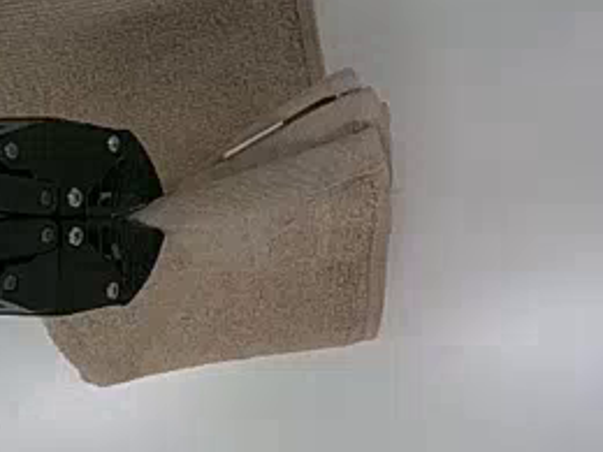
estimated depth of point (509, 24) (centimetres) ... 26.7
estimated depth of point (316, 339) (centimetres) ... 28.3
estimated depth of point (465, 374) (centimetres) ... 35.0
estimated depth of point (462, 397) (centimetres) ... 35.8
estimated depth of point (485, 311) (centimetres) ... 33.3
